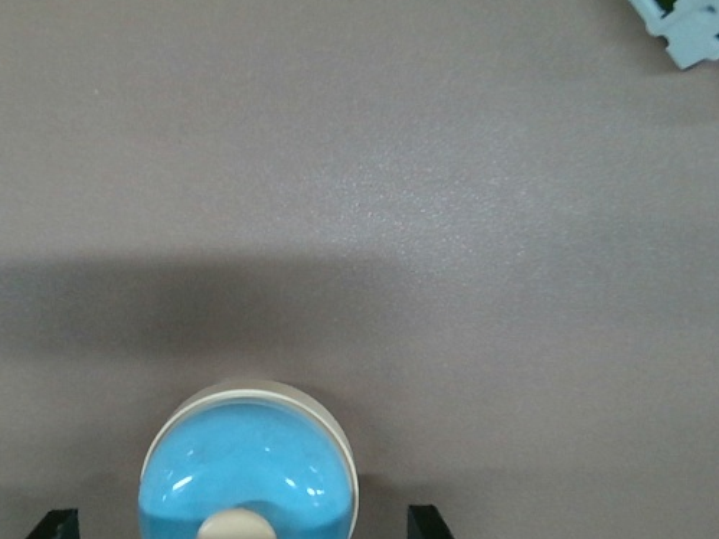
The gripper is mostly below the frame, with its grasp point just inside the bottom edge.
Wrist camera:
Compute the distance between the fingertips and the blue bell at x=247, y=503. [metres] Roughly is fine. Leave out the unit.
0.03
